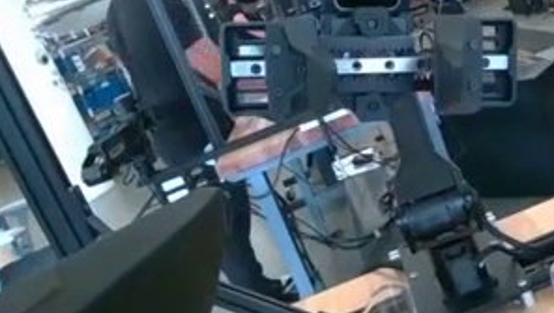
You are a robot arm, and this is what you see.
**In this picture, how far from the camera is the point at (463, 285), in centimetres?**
Somewhere near 64.9 cm.

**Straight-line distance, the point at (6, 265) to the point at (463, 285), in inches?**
It comes to 96.6 in.

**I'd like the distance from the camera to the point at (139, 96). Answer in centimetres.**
Estimated at 209.7 cm.

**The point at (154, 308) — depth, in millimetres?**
Close to 83 mm.

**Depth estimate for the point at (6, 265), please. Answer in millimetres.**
2711 mm from the camera.

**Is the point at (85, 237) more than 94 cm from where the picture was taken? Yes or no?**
No.

